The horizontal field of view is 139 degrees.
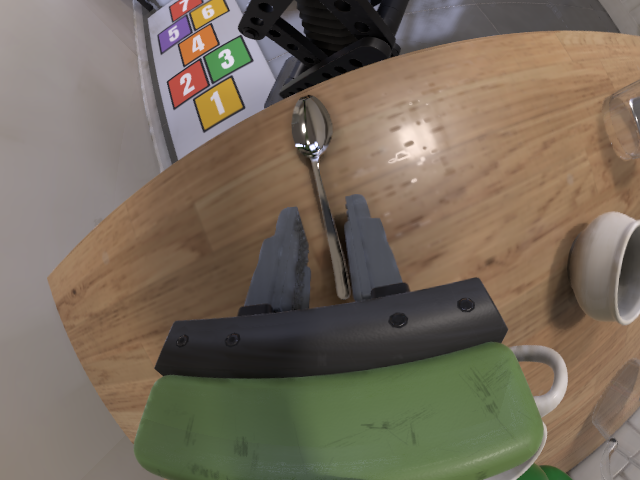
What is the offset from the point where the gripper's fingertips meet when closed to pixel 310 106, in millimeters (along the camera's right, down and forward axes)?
(-10, -80, 10)

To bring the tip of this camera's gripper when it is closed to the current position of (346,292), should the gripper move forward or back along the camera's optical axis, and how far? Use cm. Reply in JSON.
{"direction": "forward", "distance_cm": 1.9}

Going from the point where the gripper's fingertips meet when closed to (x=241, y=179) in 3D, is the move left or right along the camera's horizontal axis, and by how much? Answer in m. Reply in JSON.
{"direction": "left", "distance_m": 0.059}

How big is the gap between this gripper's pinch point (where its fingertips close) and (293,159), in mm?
53

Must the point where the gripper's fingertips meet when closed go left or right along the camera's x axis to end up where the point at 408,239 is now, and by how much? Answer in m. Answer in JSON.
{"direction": "right", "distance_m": 0.055}

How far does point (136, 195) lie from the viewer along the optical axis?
190 millimetres

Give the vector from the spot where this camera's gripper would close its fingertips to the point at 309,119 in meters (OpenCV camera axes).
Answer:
(-0.011, -0.072, 0.014)

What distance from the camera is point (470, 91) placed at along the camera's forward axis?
0.15m

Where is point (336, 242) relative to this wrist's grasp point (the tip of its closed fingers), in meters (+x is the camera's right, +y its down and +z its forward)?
(0.007, 0.012, 0.014)

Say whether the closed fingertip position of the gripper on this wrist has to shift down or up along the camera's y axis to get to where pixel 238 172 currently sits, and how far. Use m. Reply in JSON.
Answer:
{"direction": "up", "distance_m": 0.037}

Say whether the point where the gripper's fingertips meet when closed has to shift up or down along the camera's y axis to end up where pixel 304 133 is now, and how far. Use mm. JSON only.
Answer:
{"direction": "up", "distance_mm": 62}

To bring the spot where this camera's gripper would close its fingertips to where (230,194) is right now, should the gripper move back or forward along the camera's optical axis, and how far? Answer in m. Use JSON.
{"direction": "forward", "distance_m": 0.026}

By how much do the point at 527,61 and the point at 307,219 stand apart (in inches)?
9.49

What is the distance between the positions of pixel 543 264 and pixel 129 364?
40.6 cm

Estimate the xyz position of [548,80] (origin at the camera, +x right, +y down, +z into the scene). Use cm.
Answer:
(20.4, -14.3, 14.0)

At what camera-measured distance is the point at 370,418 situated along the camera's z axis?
41 millimetres

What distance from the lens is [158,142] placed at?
1074 mm

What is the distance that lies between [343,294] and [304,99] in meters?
0.14

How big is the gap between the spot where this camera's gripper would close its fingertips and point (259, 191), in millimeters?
56

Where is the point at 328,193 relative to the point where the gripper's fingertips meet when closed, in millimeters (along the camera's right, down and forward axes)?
(2, -20, 19)
